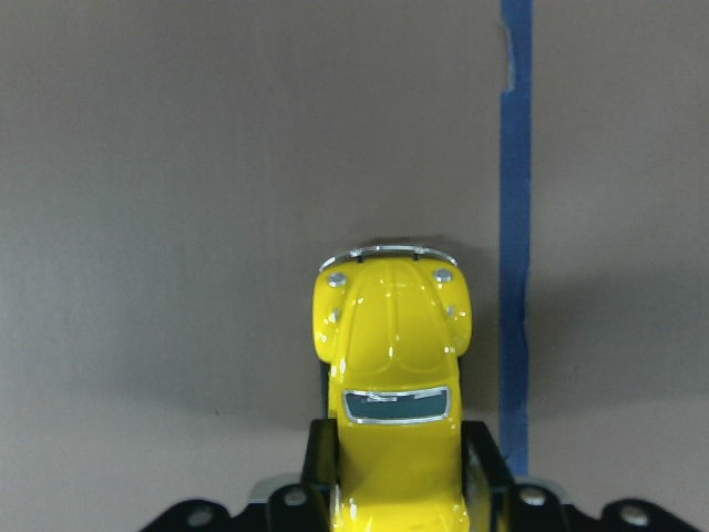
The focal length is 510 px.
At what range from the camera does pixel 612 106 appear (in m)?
0.163

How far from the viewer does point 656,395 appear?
0.178 meters

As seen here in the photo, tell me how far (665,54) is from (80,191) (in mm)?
190

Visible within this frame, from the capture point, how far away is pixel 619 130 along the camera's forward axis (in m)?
0.164

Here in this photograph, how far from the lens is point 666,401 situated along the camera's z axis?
0.584ft

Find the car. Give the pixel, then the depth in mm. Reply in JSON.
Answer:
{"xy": [394, 333], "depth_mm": 144}

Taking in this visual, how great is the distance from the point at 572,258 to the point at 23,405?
0.628 ft

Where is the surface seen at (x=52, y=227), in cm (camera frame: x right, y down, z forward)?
(-9.8, -1.3, 16.6)

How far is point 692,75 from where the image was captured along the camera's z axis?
0.162 meters

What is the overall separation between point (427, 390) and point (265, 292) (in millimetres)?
63

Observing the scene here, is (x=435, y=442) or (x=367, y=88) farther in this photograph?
(x=367, y=88)

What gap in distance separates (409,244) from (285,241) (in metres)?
0.041

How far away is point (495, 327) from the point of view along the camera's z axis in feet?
0.568

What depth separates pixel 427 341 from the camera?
144mm

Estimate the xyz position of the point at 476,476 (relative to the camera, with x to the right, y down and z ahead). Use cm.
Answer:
(3.1, 5.4, 13.4)

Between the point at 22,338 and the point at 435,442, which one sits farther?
the point at 22,338

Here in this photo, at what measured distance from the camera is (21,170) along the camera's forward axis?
16.3 centimetres

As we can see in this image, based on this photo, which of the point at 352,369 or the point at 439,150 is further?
the point at 439,150
